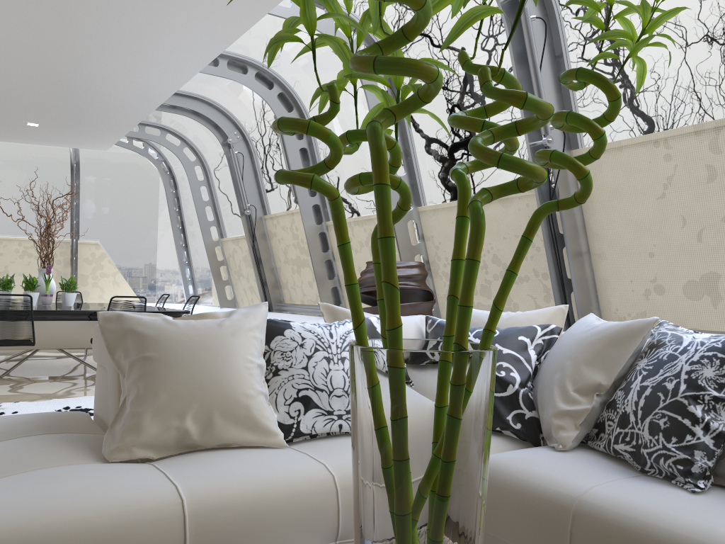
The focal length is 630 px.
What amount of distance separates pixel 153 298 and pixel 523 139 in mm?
8111

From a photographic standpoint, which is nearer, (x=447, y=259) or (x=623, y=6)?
(x=623, y=6)

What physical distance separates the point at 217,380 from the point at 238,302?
729cm

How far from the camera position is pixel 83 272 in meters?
10.2

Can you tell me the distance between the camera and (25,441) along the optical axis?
2.06 m

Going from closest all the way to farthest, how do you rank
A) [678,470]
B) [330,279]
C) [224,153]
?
[678,470] → [330,279] → [224,153]

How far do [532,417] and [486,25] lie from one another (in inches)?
115

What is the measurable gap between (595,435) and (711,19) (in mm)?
2251

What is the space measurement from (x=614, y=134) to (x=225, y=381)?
279 centimetres

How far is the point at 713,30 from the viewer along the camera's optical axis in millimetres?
3125

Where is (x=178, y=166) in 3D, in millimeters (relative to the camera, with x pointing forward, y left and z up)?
(9867, 2887, 1663)

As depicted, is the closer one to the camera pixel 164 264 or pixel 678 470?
pixel 678 470

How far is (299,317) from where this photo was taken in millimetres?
7016

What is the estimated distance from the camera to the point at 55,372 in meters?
7.23

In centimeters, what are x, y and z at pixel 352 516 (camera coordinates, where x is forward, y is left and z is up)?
(188, 3, -73)

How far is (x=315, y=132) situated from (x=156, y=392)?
1.41 m

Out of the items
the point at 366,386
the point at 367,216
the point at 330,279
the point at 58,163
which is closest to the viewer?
the point at 366,386

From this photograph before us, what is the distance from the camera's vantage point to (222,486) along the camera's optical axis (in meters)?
1.73

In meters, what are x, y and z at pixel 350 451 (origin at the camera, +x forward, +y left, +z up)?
(2.07, 0.04, -0.59)

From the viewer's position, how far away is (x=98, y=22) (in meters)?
4.52

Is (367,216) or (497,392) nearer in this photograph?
(497,392)

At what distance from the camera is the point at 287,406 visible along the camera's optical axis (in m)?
2.21

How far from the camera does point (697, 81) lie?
3.25 meters
